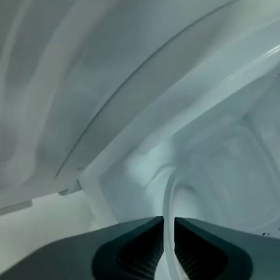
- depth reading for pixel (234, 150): 23.8 cm
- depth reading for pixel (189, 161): 27.8 cm
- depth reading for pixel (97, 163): 8.5 cm
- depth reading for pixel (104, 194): 9.0 cm
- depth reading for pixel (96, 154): 7.2 cm
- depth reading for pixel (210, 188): 26.5 cm
